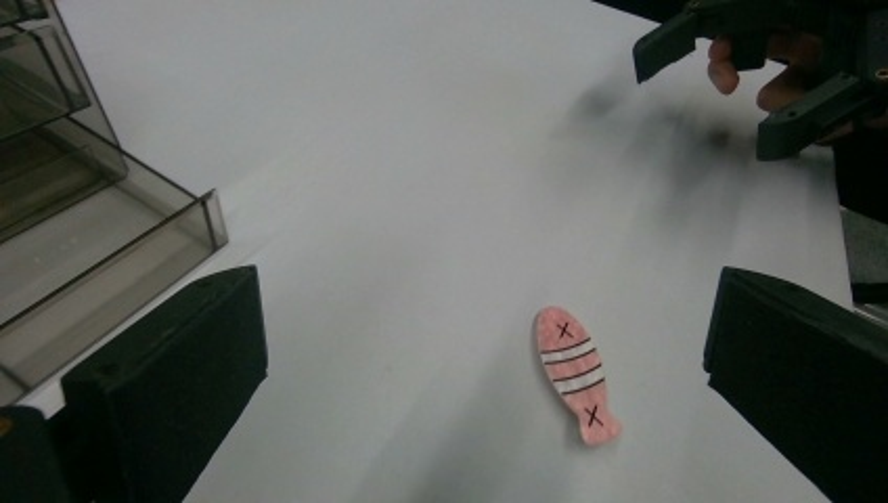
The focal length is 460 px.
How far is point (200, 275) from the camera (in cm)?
18.0
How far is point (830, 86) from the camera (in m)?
0.194
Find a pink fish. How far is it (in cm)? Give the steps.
Location: (568, 351)
Endpoints: (545, 308), (610, 439)
Apparent size = √((610 − 545)² + (439 − 308)²) = 146 px
True size ≈ 5.6 cm
Distance from the camera = focal length × true size ÷ apparent size = 460 × 5.6 ÷ 146 = 17.6 cm
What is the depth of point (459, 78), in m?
0.312
